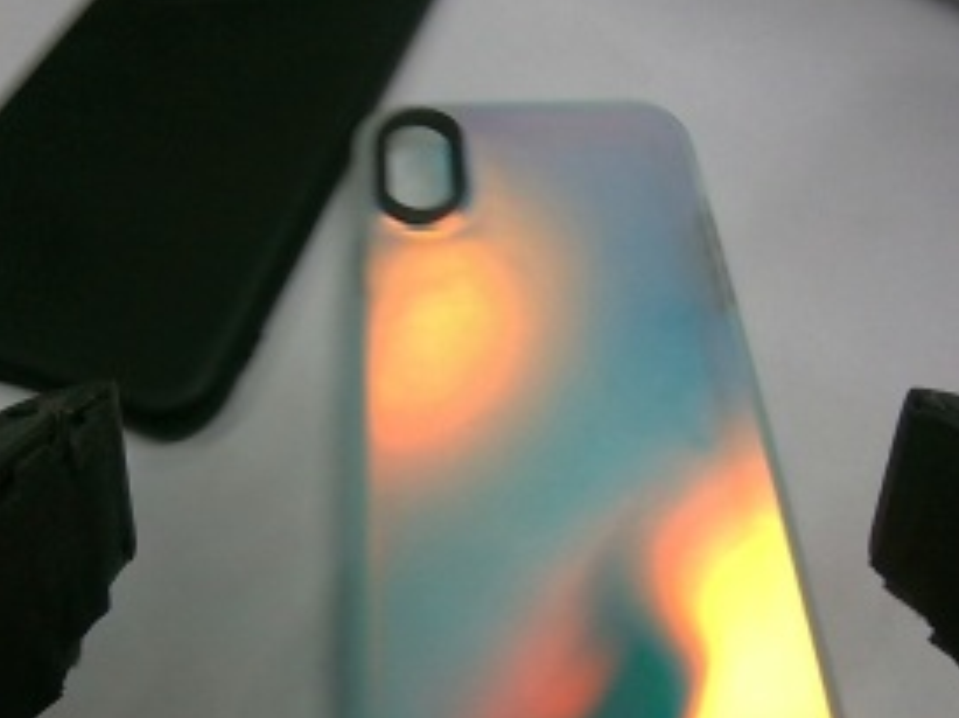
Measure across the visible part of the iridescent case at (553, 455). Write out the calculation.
True size ≈ 7.7 cm
Edge pixels: (358, 455), (768, 455)
Size in the image = 768 - 358 = 410 px
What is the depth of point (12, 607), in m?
0.068
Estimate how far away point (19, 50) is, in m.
0.187
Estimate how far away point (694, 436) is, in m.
0.145
